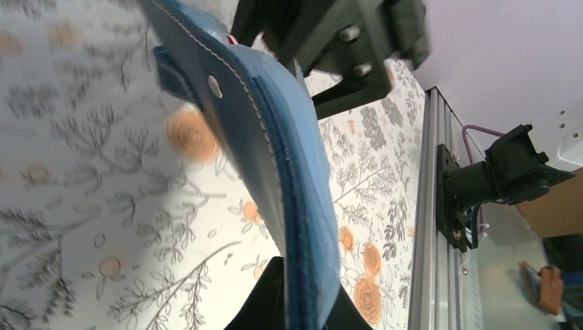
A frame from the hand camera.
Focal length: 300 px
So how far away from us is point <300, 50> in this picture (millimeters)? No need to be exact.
134mm
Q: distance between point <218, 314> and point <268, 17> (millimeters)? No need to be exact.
173mm
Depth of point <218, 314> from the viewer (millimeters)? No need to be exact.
175mm
